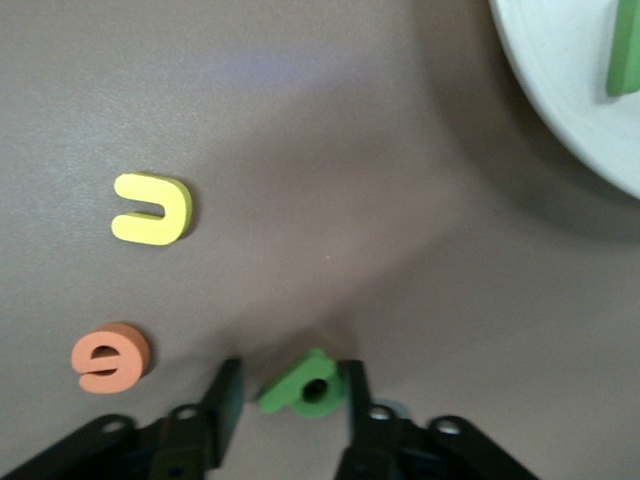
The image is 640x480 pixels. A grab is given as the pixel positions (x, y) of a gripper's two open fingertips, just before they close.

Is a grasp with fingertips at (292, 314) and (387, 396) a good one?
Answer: No

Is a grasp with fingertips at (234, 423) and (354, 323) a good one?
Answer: Yes

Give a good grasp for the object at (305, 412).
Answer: [[266, 350], [345, 422]]

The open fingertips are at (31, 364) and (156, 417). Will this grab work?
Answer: No

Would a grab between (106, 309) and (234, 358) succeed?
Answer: No

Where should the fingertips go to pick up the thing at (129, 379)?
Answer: [[61, 314], [166, 389]]

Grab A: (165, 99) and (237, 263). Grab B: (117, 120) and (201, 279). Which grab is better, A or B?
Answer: B

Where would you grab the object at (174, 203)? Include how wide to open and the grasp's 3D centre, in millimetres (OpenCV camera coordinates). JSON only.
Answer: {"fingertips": [[89, 204], [224, 212]], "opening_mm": 47, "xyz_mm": [-59, -12, 137]}

